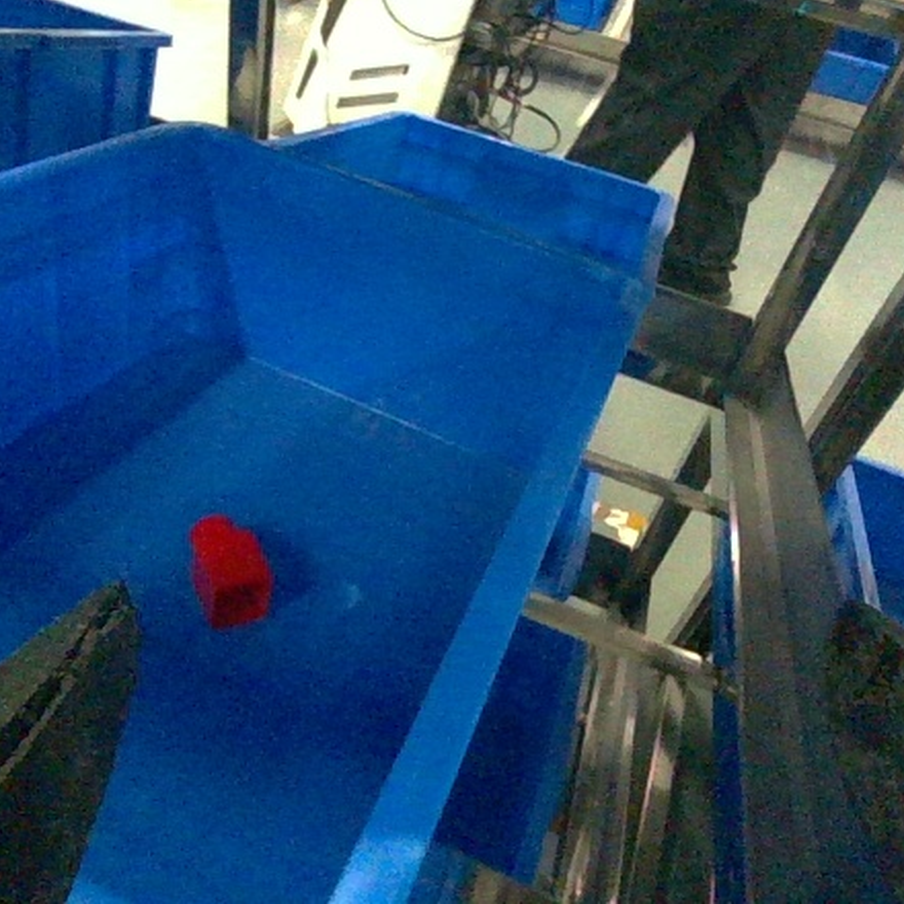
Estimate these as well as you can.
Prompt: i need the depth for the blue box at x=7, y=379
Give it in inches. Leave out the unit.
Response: 18.6

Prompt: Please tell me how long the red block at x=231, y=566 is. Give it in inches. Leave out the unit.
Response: 2.4

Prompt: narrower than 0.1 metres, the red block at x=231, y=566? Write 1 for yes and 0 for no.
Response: 1

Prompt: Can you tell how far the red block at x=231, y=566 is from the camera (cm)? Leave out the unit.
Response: 42.2

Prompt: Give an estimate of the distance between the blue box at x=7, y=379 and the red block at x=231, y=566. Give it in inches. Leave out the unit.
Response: 7.0

